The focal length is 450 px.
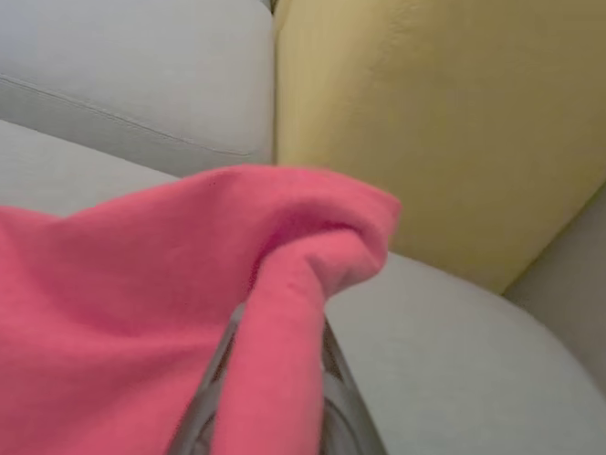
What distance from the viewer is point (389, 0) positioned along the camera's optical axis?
42.8 centimetres

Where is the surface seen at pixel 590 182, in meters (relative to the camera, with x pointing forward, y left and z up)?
(0.491, -0.298, 0.046)

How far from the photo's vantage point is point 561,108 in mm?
444

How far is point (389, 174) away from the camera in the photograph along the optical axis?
0.476 meters

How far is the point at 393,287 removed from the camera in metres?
0.352

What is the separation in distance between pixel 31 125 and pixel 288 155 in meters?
0.287

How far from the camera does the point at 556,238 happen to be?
0.550m

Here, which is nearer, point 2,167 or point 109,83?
point 2,167

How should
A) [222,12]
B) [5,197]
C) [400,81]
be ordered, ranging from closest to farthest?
[5,197], [400,81], [222,12]

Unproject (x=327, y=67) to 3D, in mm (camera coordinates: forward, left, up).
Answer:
(511, -25, 172)

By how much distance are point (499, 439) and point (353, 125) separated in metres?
0.310

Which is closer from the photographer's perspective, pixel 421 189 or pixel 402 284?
pixel 402 284

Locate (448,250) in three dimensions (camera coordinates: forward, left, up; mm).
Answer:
(527, -165, -28)

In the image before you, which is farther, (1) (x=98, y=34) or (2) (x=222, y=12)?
(2) (x=222, y=12)

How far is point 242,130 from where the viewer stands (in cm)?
57.7

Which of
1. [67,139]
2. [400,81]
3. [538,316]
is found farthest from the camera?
[538,316]

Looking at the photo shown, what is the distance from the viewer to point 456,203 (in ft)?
1.621

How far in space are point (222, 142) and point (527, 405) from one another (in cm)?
40.7

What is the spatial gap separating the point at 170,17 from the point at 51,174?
1.901 feet

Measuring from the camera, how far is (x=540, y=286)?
0.548m

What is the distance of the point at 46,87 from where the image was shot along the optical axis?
1.548ft

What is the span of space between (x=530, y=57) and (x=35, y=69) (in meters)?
0.485

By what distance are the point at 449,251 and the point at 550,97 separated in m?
0.181
